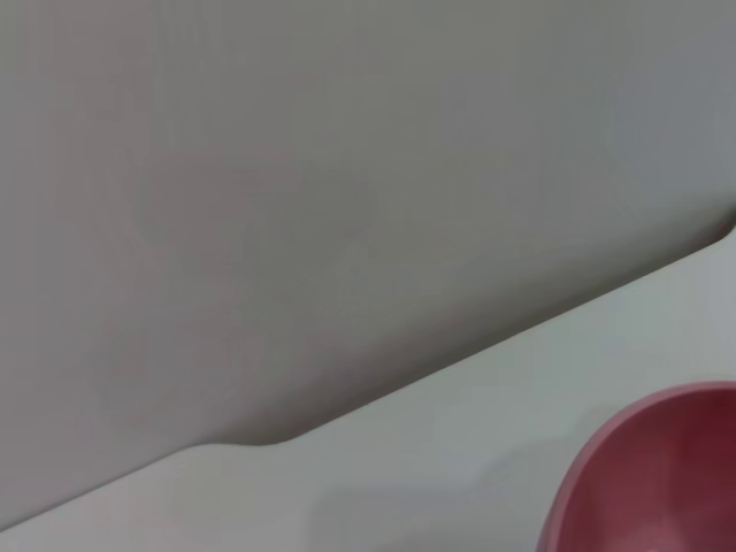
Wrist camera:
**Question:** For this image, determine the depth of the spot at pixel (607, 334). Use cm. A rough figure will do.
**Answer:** Looks like 42 centimeters.

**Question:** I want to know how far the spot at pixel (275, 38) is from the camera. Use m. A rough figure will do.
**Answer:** That's 0.25 meters.

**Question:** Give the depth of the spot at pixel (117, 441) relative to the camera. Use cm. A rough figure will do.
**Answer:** Its depth is about 36 centimeters.

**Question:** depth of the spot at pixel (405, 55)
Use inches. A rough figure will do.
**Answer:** Estimated at 11 inches.

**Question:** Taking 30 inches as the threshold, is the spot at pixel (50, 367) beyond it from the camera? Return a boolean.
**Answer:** false

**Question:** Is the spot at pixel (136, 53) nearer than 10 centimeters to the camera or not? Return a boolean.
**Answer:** false

